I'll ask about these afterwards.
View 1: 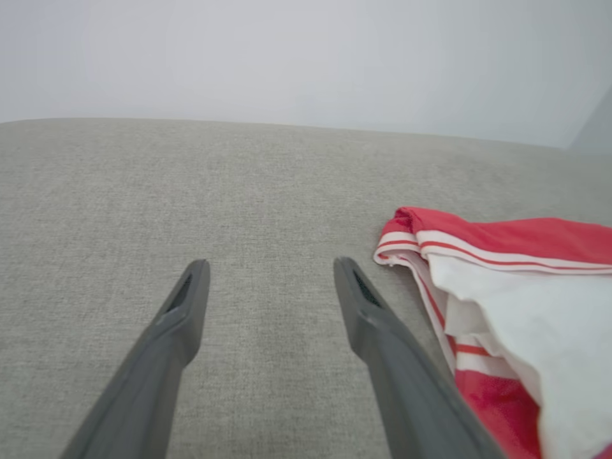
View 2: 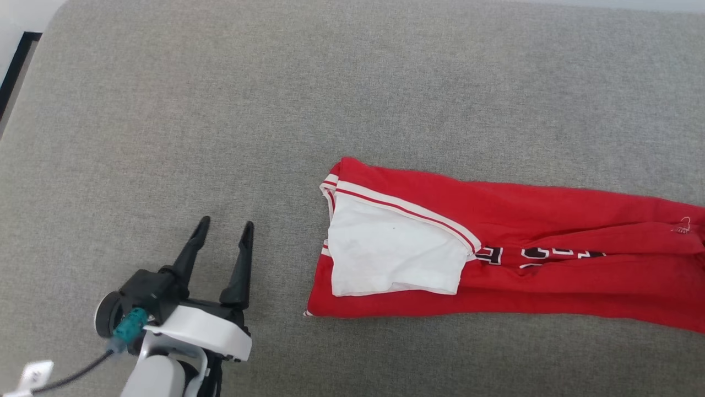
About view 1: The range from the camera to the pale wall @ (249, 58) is 464 mm.
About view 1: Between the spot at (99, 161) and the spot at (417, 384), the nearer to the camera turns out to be the spot at (417, 384).
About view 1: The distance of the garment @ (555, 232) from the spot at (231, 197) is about 225 mm.
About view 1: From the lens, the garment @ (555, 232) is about 220 mm away.
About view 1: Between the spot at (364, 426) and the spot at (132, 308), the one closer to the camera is the spot at (364, 426).
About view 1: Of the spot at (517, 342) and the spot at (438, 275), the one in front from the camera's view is the spot at (517, 342).
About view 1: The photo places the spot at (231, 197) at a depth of 247 mm.
